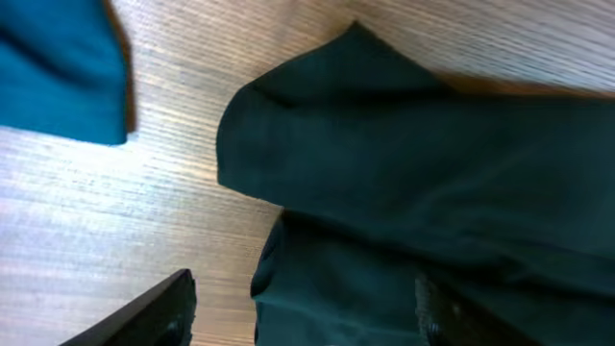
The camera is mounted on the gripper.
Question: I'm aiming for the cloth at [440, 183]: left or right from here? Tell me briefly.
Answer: The answer is right.

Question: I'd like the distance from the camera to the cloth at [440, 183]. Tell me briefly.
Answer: 0.160 metres, roughly.

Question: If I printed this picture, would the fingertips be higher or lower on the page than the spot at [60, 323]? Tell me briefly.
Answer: The fingertips are higher in the picture.

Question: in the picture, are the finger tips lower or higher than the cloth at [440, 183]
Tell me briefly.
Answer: In the picture, the finger tips appear lower than the cloth at [440, 183].

